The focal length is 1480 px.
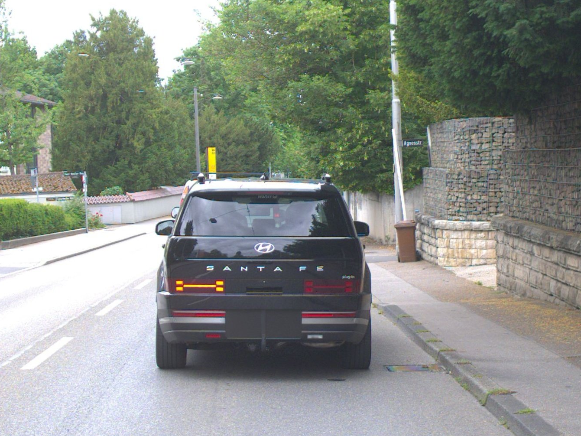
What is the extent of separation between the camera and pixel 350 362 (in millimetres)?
12376

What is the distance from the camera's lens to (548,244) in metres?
19.7

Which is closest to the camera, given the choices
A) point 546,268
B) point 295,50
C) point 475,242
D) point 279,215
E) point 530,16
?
point 279,215

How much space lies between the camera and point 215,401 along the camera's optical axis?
11649 millimetres

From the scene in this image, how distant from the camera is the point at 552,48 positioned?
554 inches

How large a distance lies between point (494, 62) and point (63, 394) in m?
7.20

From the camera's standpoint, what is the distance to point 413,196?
3634 cm

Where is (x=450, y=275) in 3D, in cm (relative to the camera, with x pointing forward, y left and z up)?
(2756, -296, -106)

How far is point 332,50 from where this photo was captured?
43487mm

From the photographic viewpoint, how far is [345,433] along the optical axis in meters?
9.81

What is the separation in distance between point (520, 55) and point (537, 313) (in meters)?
4.28

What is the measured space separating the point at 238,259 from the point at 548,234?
8211 mm

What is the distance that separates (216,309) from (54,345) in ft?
12.3

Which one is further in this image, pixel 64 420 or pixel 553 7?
pixel 553 7

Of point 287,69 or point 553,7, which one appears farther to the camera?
point 287,69

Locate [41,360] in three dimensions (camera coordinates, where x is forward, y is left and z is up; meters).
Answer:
(13.88, 2.33, -1.33)

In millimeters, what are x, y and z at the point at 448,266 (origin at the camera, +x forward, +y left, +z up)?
(30460, -3226, -980)

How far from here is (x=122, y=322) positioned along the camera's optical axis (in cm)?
1824

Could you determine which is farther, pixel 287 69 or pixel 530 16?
pixel 287 69

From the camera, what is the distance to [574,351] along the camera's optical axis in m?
13.5

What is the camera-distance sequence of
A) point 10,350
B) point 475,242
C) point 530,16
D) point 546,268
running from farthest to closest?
point 475,242
point 546,268
point 10,350
point 530,16

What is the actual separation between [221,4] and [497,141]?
66.5 ft

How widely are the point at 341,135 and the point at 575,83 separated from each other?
28.2 m
